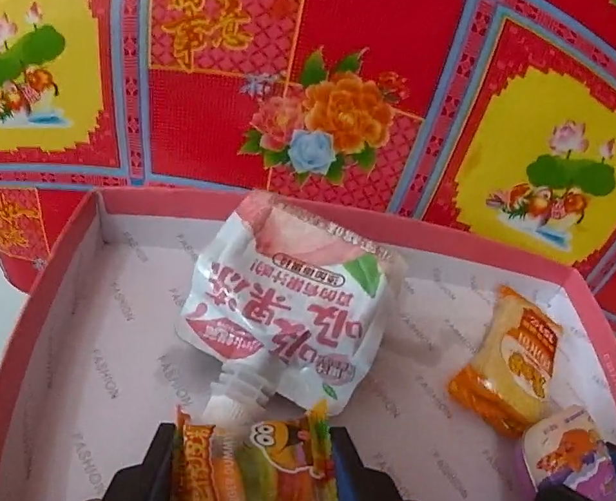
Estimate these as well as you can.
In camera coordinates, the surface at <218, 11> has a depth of 13.8 cm.
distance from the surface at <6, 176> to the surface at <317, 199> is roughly 18.8 cm
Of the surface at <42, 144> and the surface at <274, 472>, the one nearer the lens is the surface at <274, 472>.
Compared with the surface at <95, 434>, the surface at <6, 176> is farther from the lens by 8.9 cm.
